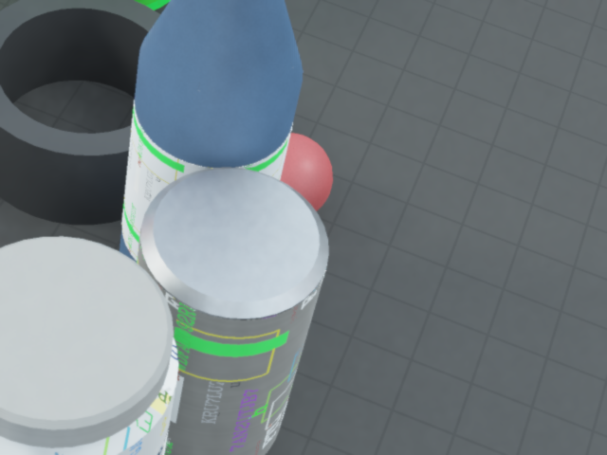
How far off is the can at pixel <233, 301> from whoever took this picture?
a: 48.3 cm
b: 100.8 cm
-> a
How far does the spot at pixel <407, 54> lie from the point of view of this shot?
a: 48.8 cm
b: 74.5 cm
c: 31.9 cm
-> b
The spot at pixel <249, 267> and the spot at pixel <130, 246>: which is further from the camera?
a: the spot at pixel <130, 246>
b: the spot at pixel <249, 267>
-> a
